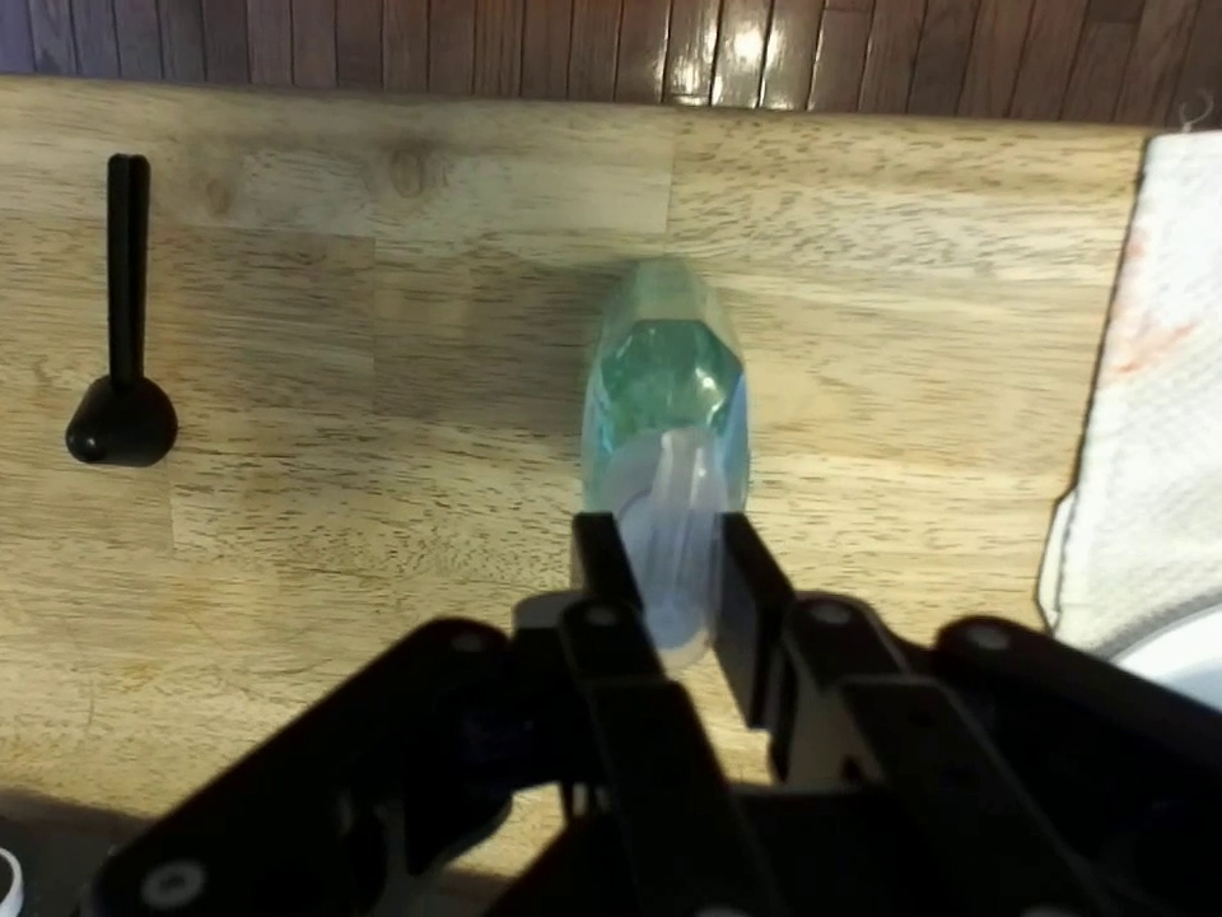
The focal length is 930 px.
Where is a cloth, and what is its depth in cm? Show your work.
Pixel: (1204, 381)
Endpoints: (1171, 135), (1171, 610)
Size in pixels = 610 - 135 = 475 px
True size ~ 15.9 cm
Depth = focal length * true size / size in pixels = 930 * 15.9 / 475 = 31.1 cm
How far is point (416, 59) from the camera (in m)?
1.148
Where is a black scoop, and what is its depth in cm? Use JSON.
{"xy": [124, 419], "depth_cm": 33.4}
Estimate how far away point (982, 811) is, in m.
0.083
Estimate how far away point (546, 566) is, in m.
0.354
